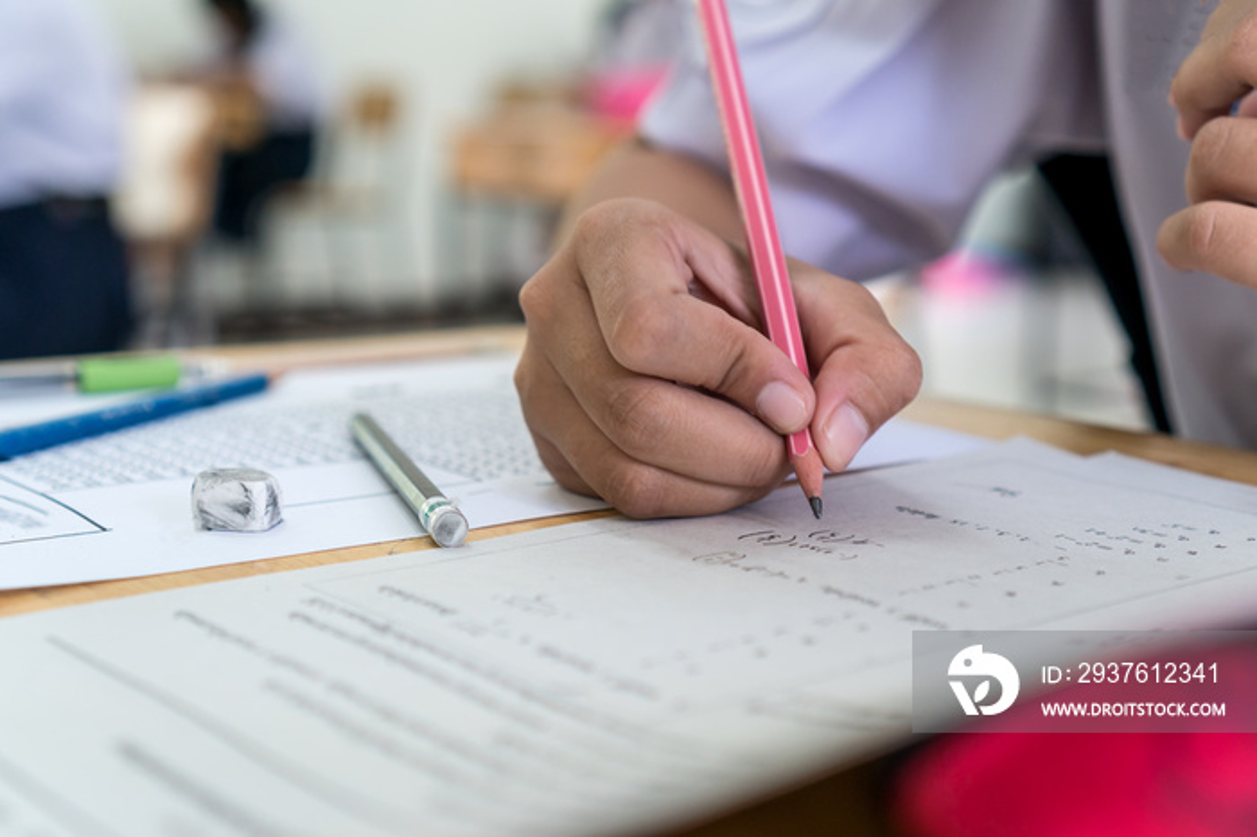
**Question:** How wide do my fingers need to spread to hold the silver pen at (410, 484)? Answer in cm. Answer in a sentence.
**Answer:** Side to side, the width of the silver pen at (410, 484) is about 0.8 centimeters.

